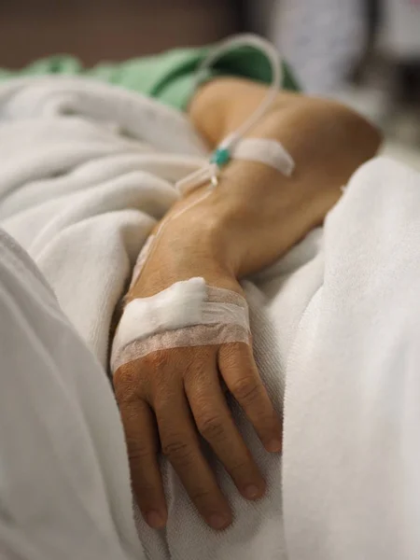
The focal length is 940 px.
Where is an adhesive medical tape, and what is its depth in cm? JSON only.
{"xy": [180, 321], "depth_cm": 58.4}
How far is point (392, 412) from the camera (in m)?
0.534
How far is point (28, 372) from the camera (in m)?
0.502
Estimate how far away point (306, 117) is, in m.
0.836
